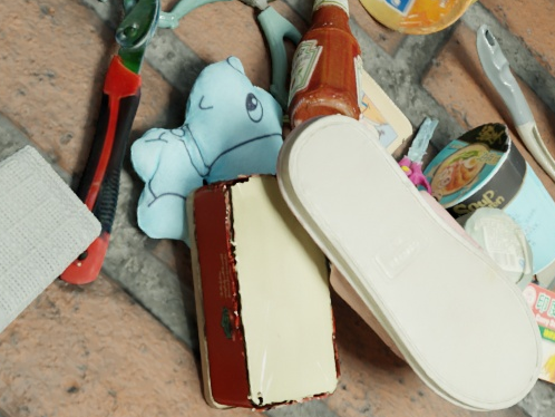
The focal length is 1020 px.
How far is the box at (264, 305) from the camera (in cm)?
75.7
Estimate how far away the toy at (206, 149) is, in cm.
82.0
